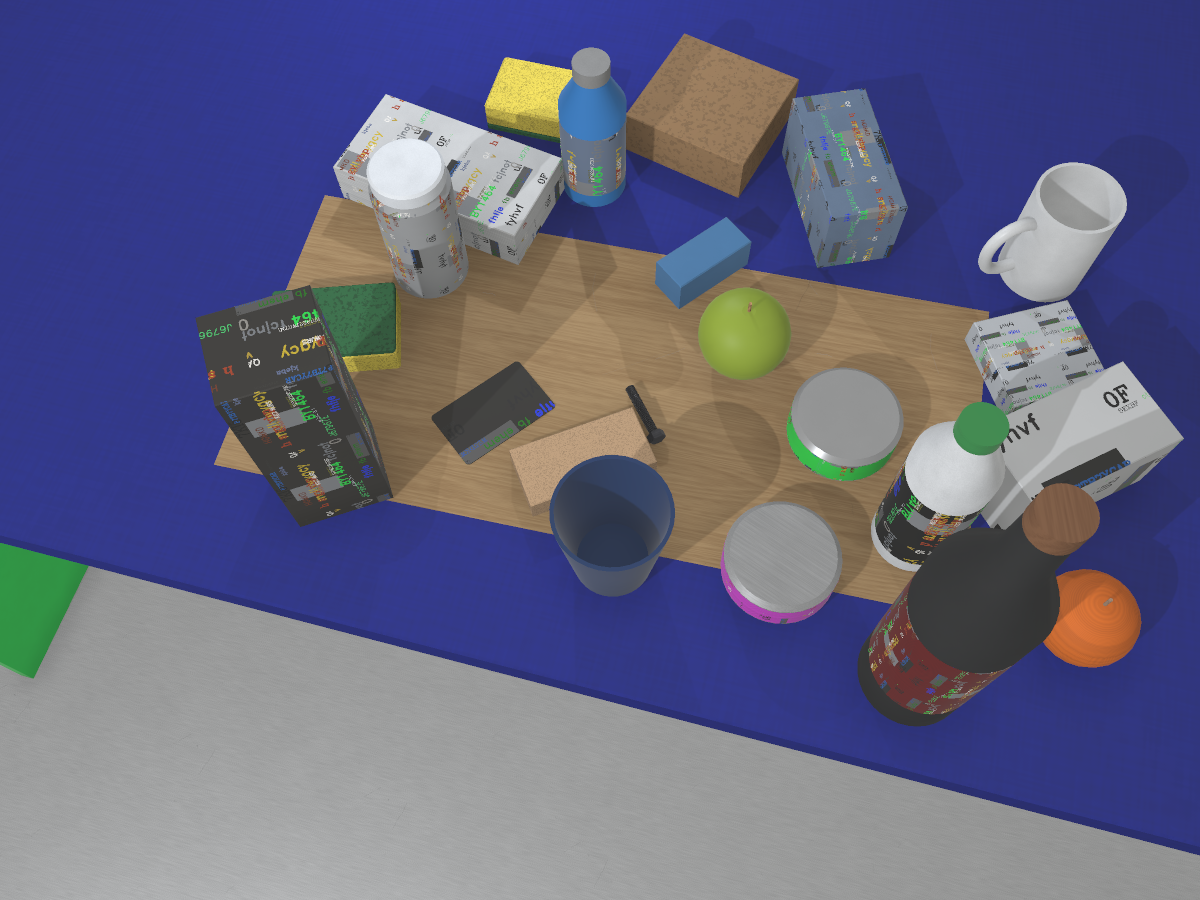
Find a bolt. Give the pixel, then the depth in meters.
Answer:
(645, 417), 0.862 meters

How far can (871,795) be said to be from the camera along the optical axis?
1.553m

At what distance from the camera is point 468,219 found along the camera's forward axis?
910 mm

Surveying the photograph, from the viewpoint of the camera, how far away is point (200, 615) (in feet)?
5.517

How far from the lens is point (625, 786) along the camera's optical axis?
1.563 meters

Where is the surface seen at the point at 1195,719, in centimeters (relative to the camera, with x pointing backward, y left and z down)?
(-76.5, -41.6, 18.8)

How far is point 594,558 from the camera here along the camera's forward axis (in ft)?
2.684

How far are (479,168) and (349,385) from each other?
0.269 m

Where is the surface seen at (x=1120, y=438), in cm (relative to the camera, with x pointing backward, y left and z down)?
(-77.7, -36.9, -0.8)

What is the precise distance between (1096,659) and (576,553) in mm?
368

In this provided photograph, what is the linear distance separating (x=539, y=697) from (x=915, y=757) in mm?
929

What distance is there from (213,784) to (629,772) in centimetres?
59.7

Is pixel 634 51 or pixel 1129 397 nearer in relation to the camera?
pixel 1129 397

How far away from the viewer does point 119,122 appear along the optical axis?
101.3cm

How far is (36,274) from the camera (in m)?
0.941

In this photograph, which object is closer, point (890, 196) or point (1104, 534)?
point (1104, 534)

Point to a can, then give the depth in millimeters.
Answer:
(844, 424), 828 millimeters

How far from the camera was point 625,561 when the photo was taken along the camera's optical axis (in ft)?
2.679
